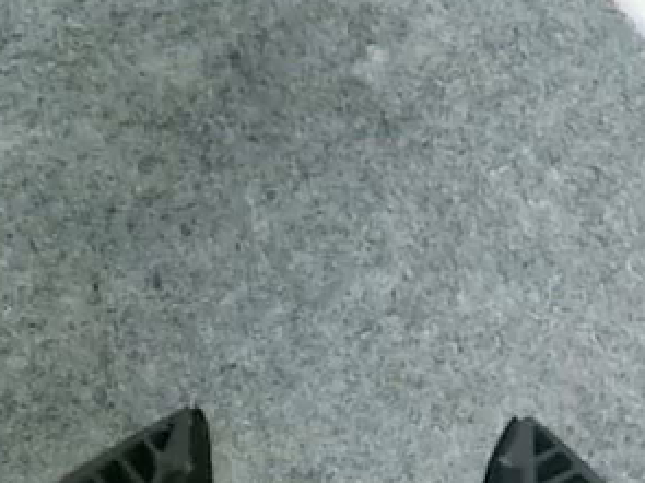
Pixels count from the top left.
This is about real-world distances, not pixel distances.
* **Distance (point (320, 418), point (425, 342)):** 4 centimetres
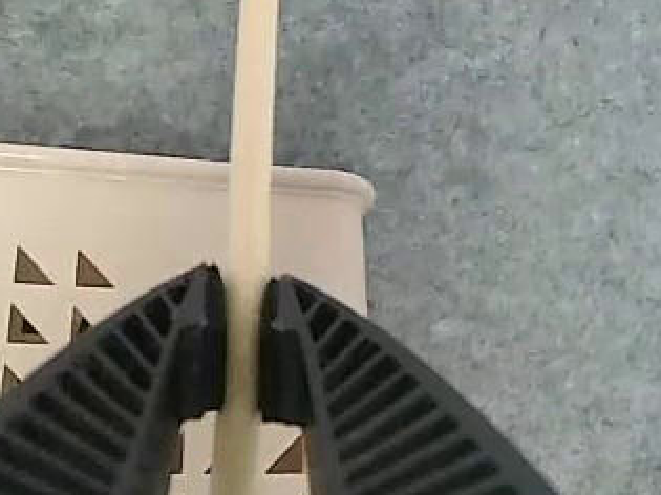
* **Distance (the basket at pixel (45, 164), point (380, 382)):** 16 centimetres
